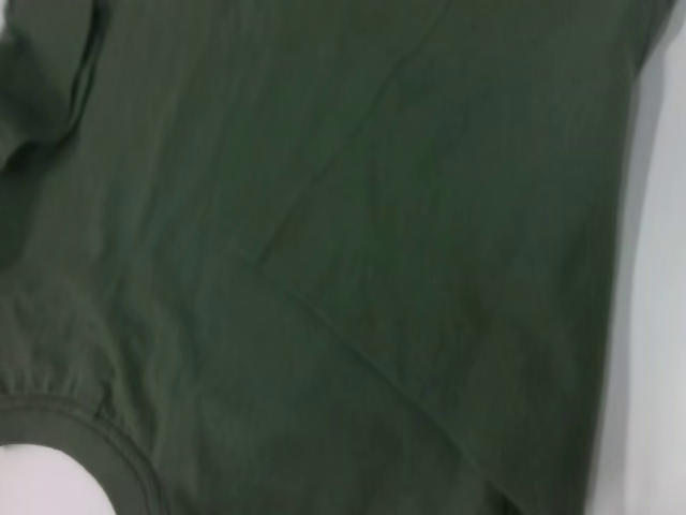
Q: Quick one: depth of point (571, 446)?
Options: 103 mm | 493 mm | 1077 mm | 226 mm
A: 226 mm
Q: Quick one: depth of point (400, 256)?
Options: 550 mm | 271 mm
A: 271 mm
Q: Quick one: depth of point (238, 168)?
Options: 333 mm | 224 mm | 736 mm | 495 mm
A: 333 mm
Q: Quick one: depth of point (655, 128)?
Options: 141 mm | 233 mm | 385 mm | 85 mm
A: 233 mm
